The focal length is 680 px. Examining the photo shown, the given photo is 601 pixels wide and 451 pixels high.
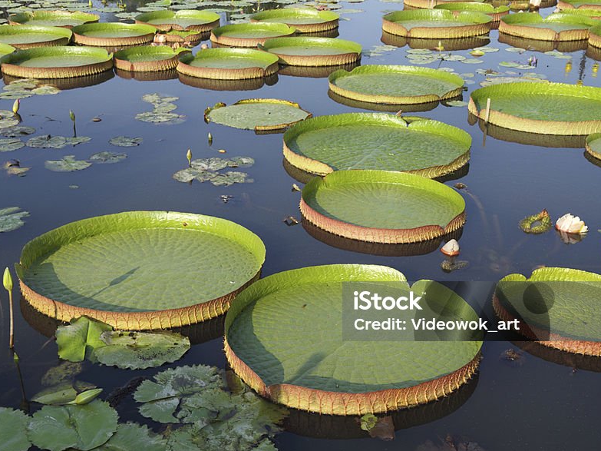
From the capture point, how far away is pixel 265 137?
899cm

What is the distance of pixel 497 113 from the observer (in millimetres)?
9530

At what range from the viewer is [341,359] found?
182 inches

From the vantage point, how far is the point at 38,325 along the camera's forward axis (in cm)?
511

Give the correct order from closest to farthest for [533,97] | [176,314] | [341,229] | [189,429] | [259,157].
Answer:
[189,429]
[176,314]
[341,229]
[259,157]
[533,97]

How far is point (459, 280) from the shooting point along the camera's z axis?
19.2 ft

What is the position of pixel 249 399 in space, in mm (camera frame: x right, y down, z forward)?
(-333, 1120, 4405)

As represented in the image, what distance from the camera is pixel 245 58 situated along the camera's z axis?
1247cm

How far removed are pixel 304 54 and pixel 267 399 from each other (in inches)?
379

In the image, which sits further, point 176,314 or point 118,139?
point 118,139

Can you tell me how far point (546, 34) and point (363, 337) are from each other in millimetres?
11750

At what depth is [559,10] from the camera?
16.7m

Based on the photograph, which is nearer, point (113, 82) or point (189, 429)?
point (189, 429)

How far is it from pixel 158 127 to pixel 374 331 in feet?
17.6

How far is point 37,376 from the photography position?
180 inches

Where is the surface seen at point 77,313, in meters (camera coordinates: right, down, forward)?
(-1.66, 0.66, 5.00)

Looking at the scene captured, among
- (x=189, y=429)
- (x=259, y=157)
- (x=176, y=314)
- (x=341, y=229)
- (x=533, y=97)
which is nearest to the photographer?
(x=189, y=429)

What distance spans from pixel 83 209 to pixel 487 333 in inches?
163

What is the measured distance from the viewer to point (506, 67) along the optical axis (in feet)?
40.7

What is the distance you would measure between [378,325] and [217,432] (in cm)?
152

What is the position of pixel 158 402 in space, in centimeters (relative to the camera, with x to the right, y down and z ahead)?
(-91, 114, 434)

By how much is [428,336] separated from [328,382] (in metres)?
0.91

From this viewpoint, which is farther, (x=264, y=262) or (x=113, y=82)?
(x=113, y=82)
